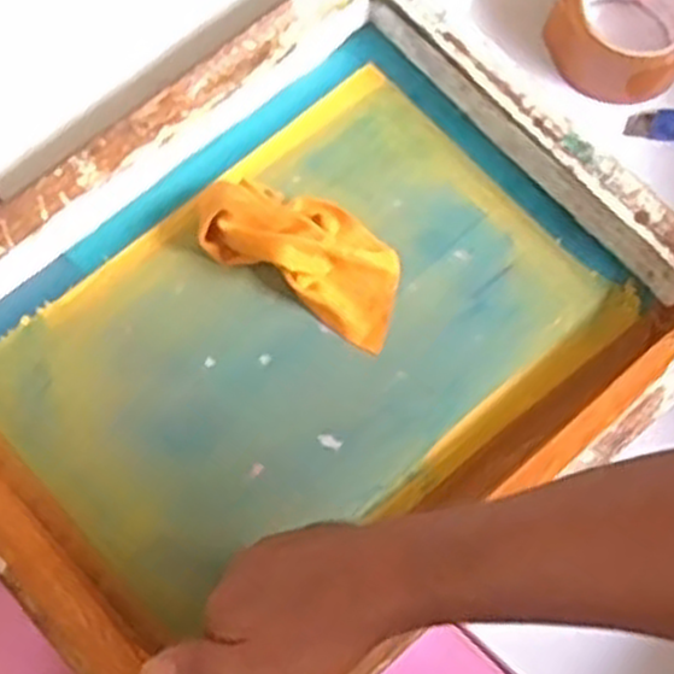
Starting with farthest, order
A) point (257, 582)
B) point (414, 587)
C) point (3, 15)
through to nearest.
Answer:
1. point (3, 15)
2. point (257, 582)
3. point (414, 587)

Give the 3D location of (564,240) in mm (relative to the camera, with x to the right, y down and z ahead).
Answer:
(153, -64, 655)

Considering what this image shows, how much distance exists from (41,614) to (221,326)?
20.8cm

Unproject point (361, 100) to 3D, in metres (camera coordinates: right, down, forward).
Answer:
(0.016, -0.162, 0.669)

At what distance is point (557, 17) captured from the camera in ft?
2.156

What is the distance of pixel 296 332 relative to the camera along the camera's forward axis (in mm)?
616

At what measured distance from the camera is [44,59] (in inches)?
26.63

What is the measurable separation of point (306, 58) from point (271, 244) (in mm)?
136

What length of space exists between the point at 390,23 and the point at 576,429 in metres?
0.311

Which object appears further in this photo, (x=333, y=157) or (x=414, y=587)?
(x=333, y=157)

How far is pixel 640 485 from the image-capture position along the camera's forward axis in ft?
1.303

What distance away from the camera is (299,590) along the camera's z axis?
17.82 inches

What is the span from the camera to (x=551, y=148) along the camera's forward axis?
24.79 inches

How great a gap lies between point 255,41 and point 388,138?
109 millimetres

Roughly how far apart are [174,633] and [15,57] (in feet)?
1.352

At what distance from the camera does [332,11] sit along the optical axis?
0.646m

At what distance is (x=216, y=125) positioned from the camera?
0.623 meters

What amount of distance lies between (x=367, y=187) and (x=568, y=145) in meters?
0.132

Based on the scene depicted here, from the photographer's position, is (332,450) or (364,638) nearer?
(364,638)

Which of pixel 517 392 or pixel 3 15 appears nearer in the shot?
pixel 517 392

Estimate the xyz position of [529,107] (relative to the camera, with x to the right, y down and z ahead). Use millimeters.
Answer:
(125, -148, 636)

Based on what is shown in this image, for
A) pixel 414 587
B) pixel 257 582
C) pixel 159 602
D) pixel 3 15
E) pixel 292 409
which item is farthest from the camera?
pixel 3 15

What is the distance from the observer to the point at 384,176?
2.128ft
